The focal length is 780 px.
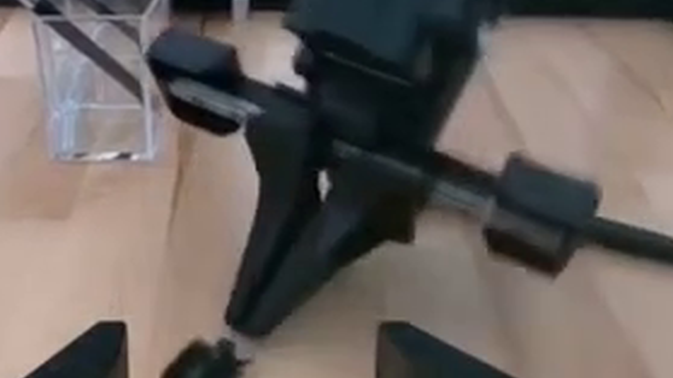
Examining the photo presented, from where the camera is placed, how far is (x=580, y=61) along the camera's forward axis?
550 millimetres

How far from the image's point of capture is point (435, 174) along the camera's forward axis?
0.292 metres

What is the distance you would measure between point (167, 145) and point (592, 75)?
27.7 cm

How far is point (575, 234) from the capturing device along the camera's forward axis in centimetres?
28.5

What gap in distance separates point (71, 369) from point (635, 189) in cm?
38.1

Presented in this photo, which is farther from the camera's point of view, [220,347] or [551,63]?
[551,63]

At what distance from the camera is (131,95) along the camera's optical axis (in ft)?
1.287

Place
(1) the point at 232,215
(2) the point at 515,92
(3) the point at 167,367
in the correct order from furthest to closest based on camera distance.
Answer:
(2) the point at 515,92 > (1) the point at 232,215 > (3) the point at 167,367

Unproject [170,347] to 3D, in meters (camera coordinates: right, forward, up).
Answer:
(-0.063, 0.289, -0.061)

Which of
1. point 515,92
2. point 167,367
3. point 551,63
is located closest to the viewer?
point 167,367

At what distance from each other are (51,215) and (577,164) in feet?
0.883

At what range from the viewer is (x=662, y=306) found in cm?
34.4

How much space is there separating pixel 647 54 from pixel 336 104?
1.128 ft

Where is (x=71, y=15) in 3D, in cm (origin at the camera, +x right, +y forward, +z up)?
(-12.6, 35.9, 8.3)

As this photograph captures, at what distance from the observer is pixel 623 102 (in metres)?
0.503

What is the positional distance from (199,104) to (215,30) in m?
0.226

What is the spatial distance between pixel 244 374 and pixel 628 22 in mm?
450

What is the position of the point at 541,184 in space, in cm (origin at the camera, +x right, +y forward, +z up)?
(6.6, 27.9, 0.1)

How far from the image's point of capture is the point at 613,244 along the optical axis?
0.370m

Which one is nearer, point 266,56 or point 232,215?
point 232,215

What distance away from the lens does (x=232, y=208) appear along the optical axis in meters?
0.371

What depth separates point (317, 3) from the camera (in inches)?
10.41
